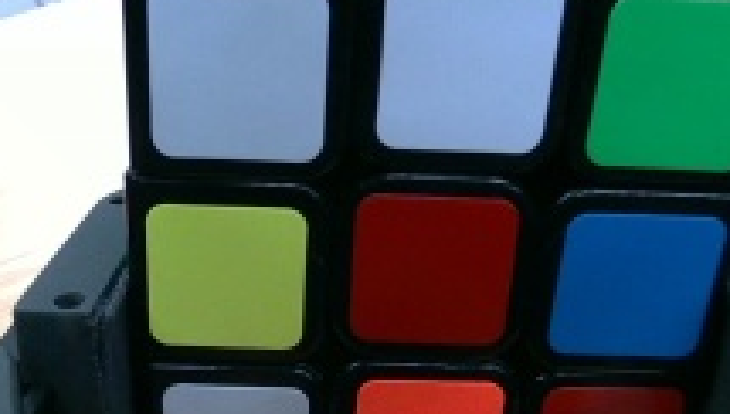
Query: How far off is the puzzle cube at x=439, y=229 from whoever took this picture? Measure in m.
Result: 0.08 m
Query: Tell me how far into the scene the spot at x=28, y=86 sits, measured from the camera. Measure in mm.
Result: 375 mm
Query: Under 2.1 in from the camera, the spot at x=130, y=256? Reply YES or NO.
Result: NO
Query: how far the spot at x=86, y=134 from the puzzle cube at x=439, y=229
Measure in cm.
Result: 29 cm
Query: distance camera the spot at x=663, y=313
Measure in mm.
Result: 79 mm
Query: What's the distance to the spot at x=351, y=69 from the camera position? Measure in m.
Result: 0.07 m
